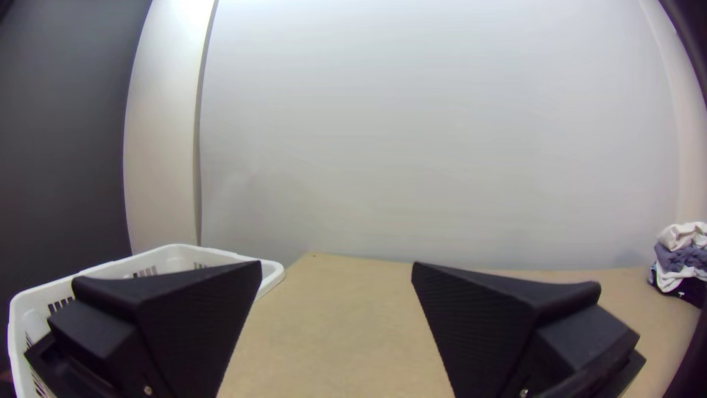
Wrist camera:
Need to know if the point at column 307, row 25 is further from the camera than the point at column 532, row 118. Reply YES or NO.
YES
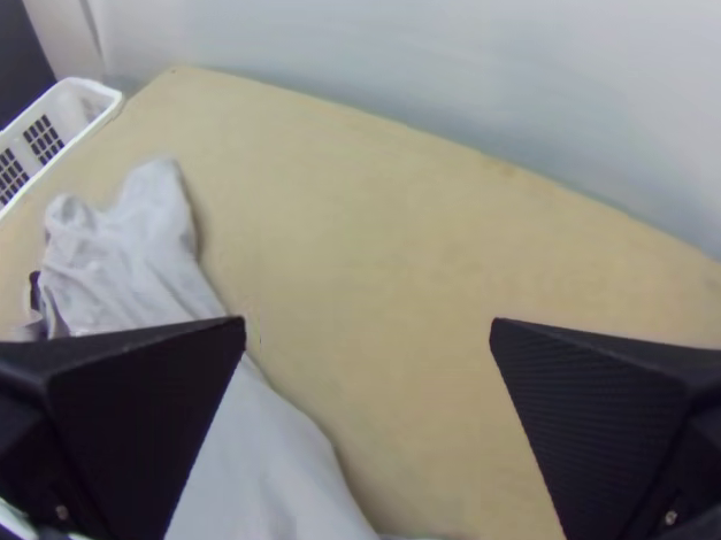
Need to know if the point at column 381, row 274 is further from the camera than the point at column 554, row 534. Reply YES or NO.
YES
